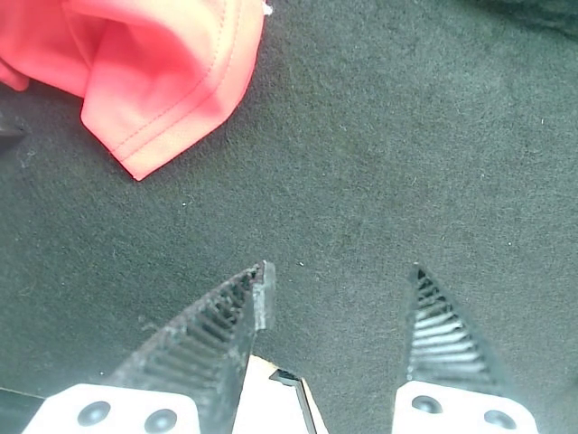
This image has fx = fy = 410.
The camera sees the red shirt at (163, 63) at a depth of 16.5cm.
From where the picture was taken, the surface at (335, 311) is about 21.9cm away.
Of the surface at (372, 346) and the surface at (240, 80), the one with the larger depth is the surface at (372, 346).
From the viewpoint of this photo, the surface at (127, 167) is 18.8cm away.
From the lens, the surface at (509, 185) is about 20.6cm away.
